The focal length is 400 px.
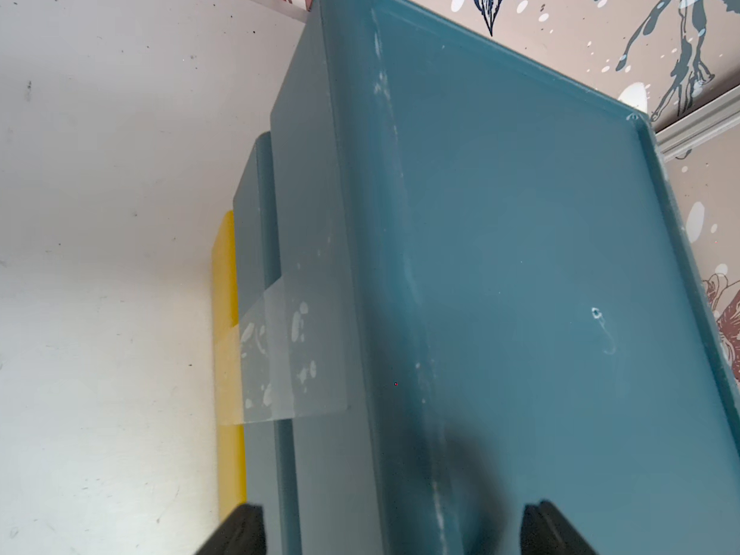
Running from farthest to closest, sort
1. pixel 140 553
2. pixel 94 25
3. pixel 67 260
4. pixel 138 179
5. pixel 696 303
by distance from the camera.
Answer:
pixel 94 25 → pixel 138 179 → pixel 67 260 → pixel 140 553 → pixel 696 303

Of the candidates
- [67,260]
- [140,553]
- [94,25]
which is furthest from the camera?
[94,25]

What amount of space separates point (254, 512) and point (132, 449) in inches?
8.03

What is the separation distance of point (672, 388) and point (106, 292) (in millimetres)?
316

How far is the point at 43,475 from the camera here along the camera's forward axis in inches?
8.99

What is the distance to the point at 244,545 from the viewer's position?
8.3 centimetres

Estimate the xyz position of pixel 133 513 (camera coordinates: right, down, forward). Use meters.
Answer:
(-0.137, 0.130, 0.240)

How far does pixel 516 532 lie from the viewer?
10.0 cm

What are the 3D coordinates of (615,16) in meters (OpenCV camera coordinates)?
(0.326, -0.322, 0.517)

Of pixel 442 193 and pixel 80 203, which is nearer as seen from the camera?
pixel 442 193

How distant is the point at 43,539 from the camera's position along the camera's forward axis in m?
0.220

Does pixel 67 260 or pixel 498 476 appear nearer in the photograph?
pixel 498 476

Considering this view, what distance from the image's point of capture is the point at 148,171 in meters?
0.306

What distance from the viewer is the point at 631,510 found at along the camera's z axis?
4.85 inches

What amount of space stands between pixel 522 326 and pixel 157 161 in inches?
11.57

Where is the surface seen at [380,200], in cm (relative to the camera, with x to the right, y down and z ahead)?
(0.3, -1.9, 10.6)

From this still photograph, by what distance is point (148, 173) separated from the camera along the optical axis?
1.003ft

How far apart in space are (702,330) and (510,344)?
12.8 cm

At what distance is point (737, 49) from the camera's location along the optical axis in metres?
0.583

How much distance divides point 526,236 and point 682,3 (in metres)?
0.608

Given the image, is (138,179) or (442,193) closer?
(442,193)

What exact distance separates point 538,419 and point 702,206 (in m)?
0.775

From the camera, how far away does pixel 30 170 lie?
27.2cm
